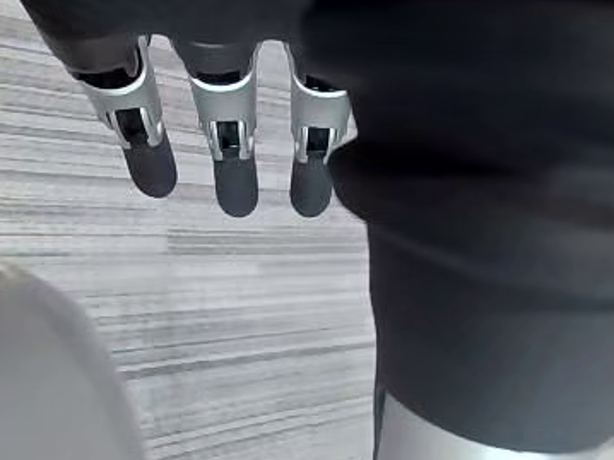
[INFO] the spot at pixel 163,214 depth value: 0.686 metres
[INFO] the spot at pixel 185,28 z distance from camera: 0.078 metres
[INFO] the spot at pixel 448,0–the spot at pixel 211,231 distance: 0.682 metres
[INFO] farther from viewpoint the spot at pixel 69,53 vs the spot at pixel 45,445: the spot at pixel 45,445
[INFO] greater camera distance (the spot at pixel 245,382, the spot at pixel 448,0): the spot at pixel 245,382
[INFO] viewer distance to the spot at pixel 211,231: 0.716 metres
